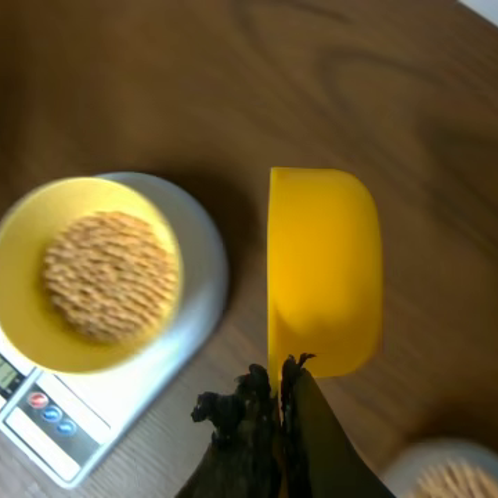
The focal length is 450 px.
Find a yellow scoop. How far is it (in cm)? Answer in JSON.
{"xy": [324, 230], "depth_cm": 11.3}
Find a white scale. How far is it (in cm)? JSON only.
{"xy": [62, 414], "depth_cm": 32.3}
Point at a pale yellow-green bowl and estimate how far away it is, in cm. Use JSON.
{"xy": [68, 199], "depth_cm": 28.5}
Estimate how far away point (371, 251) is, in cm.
11.4
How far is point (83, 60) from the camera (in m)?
0.368
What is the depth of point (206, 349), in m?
0.342
